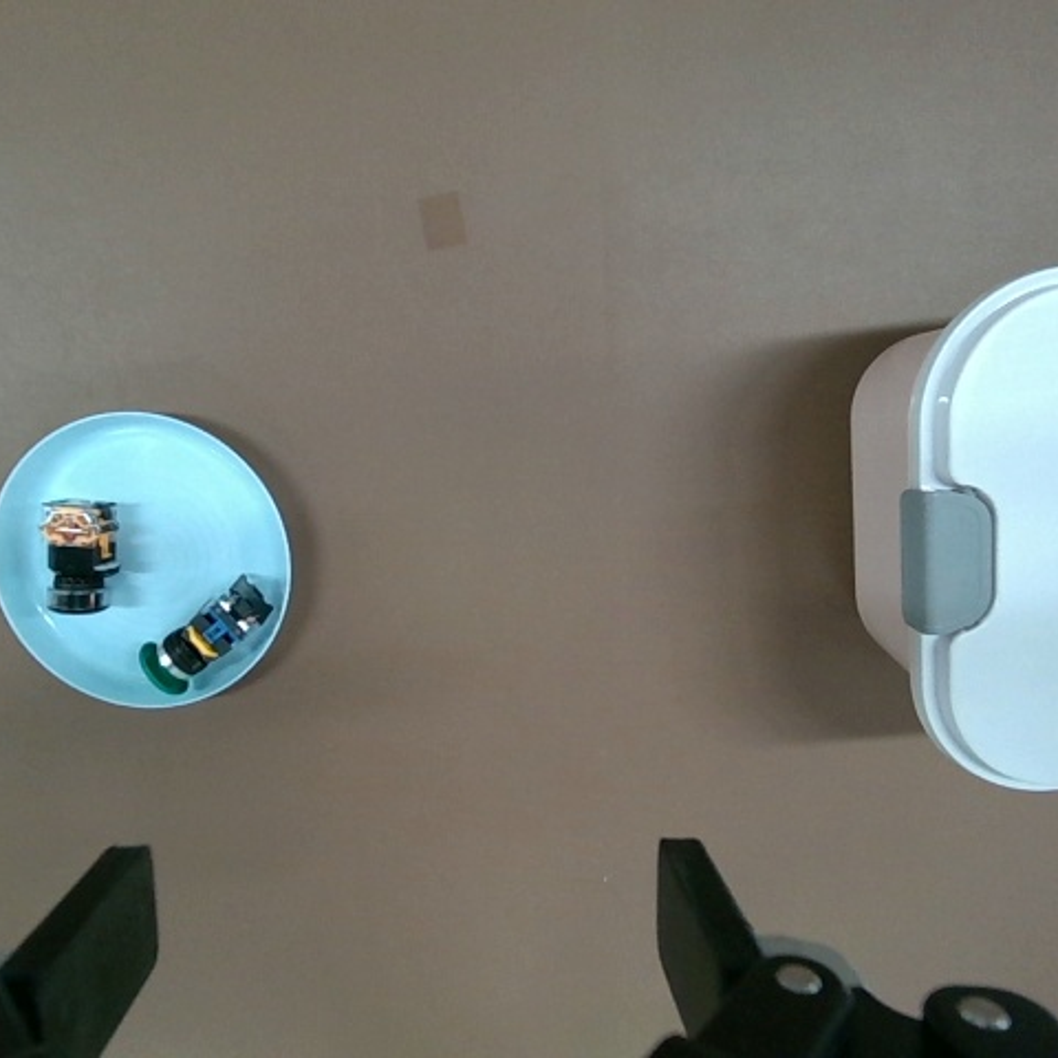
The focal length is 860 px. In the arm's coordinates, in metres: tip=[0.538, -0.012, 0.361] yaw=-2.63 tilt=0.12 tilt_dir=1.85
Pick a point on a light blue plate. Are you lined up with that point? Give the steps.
Light blue plate: pixel (201, 523)
Spot straight below the gripper: (465, 518)
Offset right in the image ≈ -0.163 m
Offset up in the image ≈ 0.000 m
Image right, in the arm's axes = (cos(yaw), sin(yaw)) = (cos(-2.63), sin(-2.63)) = (-0.872, -0.490)
Image up, in the arm's axes = (-sin(yaw), cos(yaw)) = (0.490, -0.872)
Move = offset right · image right + offset up · image up = -0.163 · (-0.872, -0.490) + 0.000 · (0.490, -0.872) = (0.142, 0.080) m
Target = tip + move = (0.538, -0.012) + (0.142, 0.080) = (0.680, 0.068) m
Distance to move = √(0.142² + 0.080²) = 0.163 m
Lined up (within 0.02 m)? 0.163 ≥ 0.02, so no
